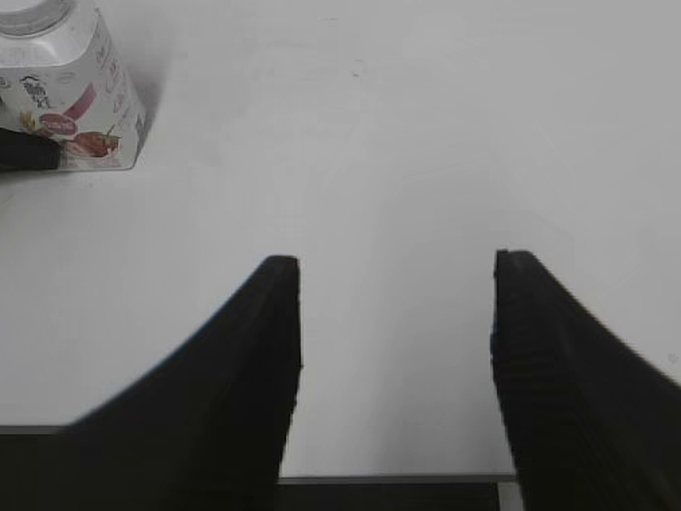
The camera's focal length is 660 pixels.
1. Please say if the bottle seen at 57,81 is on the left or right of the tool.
That's left.
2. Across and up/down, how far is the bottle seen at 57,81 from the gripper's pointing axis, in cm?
It's 17.7 centimeters left and 3.3 centimeters down in the gripper's frame.
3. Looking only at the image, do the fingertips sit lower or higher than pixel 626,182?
The fingertips are lower in the image.
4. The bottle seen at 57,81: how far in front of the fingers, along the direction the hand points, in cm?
Around 24.4 centimeters forward.
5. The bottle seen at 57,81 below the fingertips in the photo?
No.
